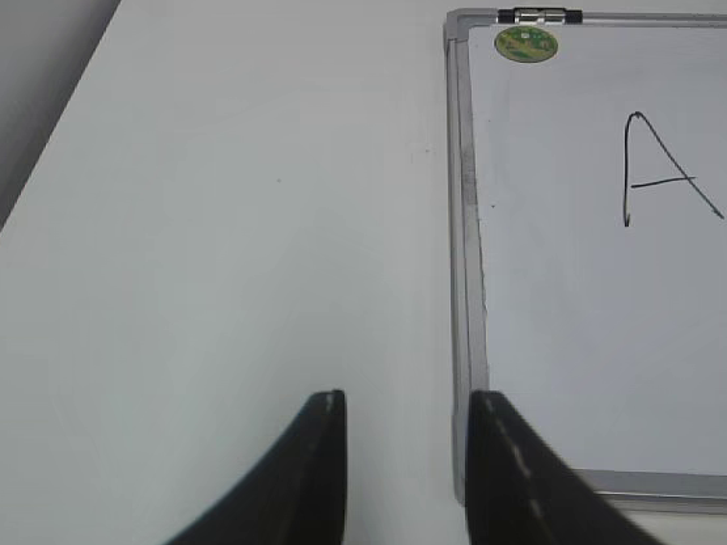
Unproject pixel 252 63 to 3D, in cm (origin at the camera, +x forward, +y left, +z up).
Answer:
(56.3, 9.6, 18.1)

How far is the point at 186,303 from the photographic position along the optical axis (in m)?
0.413

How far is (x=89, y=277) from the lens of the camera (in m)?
0.429

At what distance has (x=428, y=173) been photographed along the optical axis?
1.560 ft

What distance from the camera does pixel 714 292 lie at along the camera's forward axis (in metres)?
0.401

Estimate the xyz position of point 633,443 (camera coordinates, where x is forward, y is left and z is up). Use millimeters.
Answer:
(345, -145, -92)

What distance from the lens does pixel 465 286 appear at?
1.348ft

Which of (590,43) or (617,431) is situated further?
(590,43)

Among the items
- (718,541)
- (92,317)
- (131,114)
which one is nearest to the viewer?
(718,541)

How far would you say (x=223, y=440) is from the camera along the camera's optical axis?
357 millimetres

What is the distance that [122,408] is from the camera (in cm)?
37.2

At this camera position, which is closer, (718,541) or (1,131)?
(718,541)

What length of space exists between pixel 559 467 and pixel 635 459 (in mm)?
287

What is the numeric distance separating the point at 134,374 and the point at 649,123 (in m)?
0.412

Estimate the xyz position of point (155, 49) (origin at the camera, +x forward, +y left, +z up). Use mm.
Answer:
(579, 184, 198)

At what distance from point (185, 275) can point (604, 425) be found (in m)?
0.272

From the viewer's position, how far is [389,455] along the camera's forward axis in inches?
13.73

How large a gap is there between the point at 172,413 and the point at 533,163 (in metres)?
0.303

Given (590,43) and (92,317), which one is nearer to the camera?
(92,317)

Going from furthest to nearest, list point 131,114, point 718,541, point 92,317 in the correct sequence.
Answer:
point 131,114
point 92,317
point 718,541

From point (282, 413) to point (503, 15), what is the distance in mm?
425

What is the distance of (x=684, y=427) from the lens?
349 mm

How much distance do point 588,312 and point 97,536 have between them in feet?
0.983
